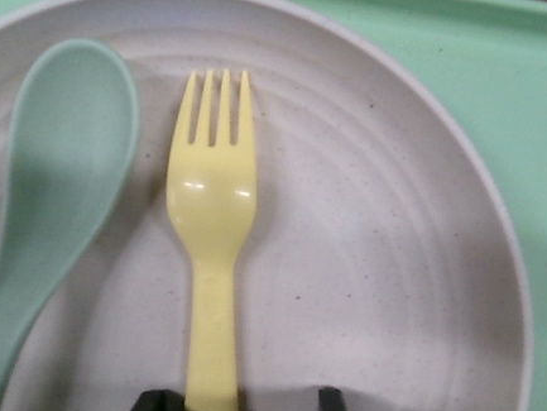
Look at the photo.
Camera-to-fork near (212, 295) range? (in cm)
From the lens, the fork near (212, 295) is about 14.8 centimeters away.
What is the depth value of the plate near (397, 244)? (in cm)
Seen from the camera, the plate near (397, 244) lies at a depth of 15.4 centimeters.
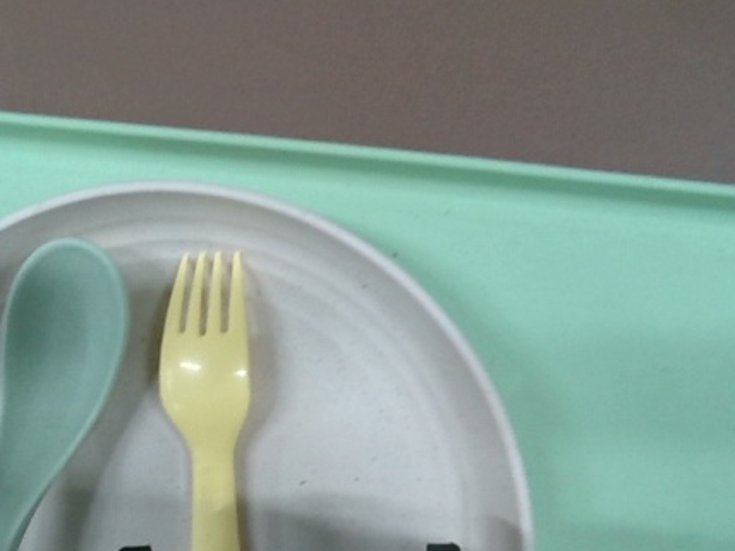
Camera-to-off-white plate near (364, 431) range? (in cm)
From the lens, the off-white plate near (364, 431) is about 19.6 centimeters away.
What is the depth value of the point at (261, 157)? (in cm)
Seen from the camera, the point at (261, 157) lies at a depth of 20.1 centimeters.
